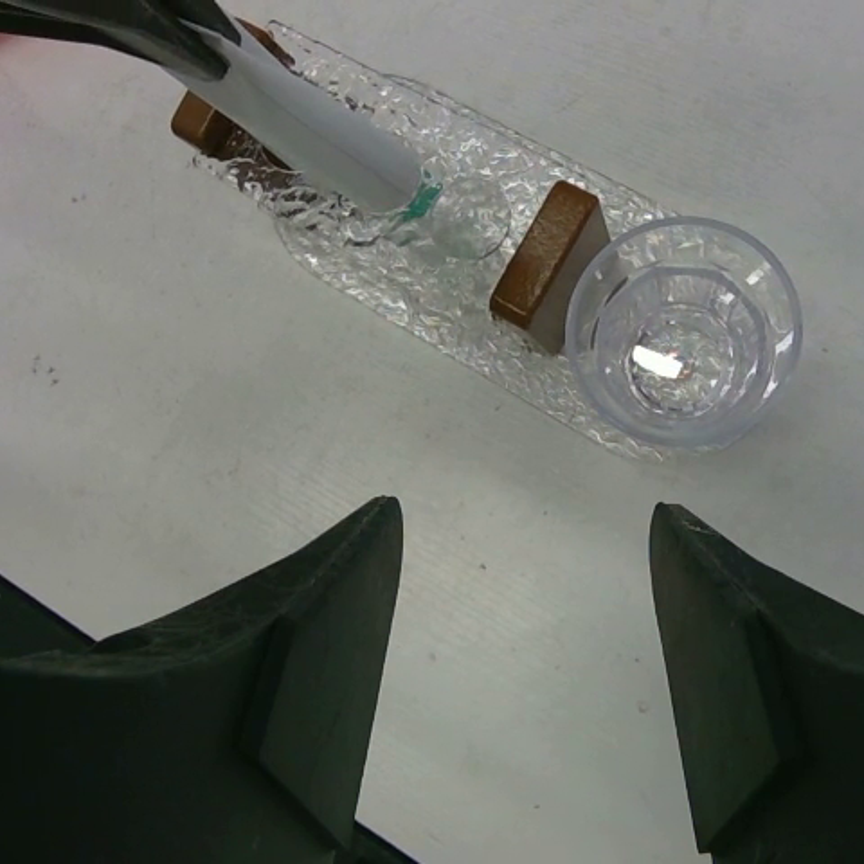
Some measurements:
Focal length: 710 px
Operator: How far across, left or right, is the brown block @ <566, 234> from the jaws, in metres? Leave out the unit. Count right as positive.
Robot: +0.014
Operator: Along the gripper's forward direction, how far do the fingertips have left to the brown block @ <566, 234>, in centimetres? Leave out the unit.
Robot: 15.2
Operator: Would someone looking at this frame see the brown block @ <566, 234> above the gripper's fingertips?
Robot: yes
